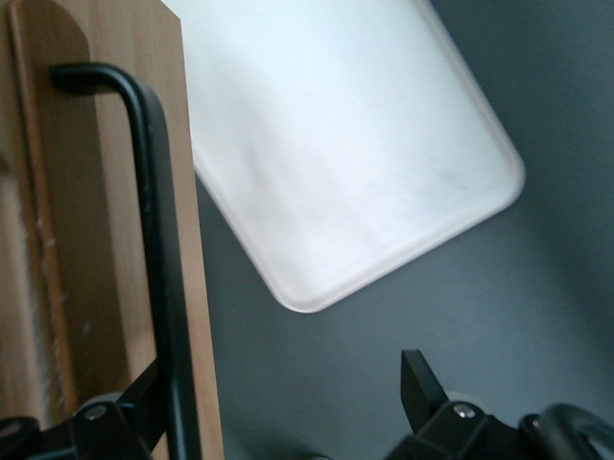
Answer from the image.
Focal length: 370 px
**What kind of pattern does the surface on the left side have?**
It has a light brown wood-grain look.

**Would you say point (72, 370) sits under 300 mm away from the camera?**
Yes.

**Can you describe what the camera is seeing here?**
A wooden panel with a long black handle stands on the left, next to a white, round-cornered flat object lying on a plain grey surface. Black gripper parts with metal screws poke in along the bottom edge.

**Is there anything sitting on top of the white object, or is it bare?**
The part of it in view is bare.

